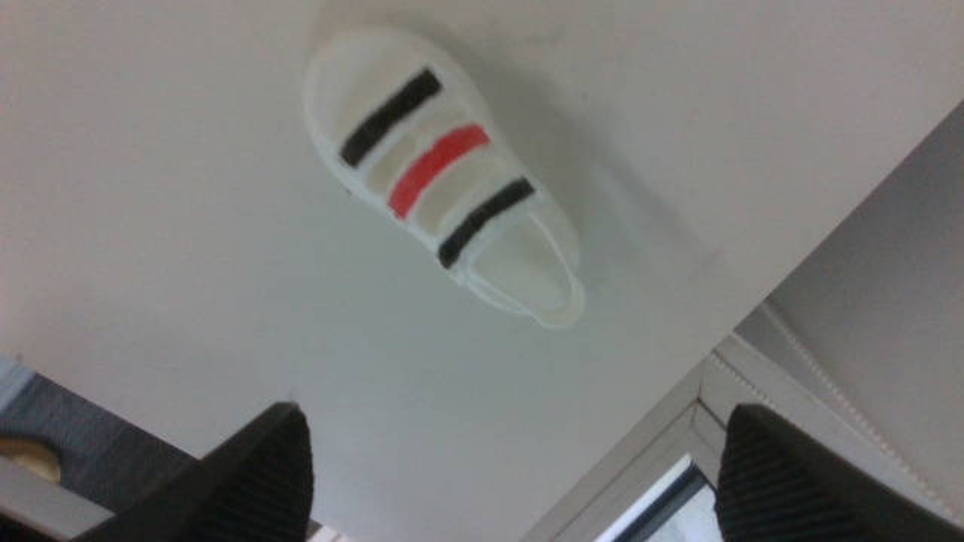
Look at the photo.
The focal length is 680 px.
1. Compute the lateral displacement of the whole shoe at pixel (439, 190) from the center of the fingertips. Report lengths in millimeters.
The TCP must translate sideways to align with the whole shoe at pixel (439, 190), by 21 millimeters left.
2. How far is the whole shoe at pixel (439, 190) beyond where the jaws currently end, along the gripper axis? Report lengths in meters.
Along the gripper's pointing direction, the whole shoe at pixel (439, 190) lies ahead of the fingertips by 0.116 meters.
